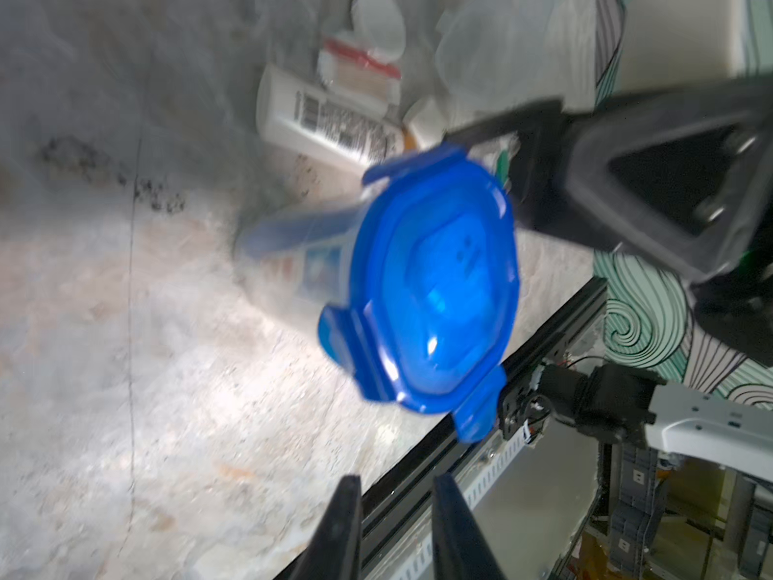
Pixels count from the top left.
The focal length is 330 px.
Distance the end effector must still advance to come level with the blue clip-tab lid at (434, 284), in mm?

39

How far should the hand move laterally to line up with the blue clip-tab lid at (434, 284), in mm? Positive means right.

+13

Homework: in the wrist camera image, how far above or below the gripper axis is the blue clip-tab lid at (434, 284), in mm? Count up as positive.

+43

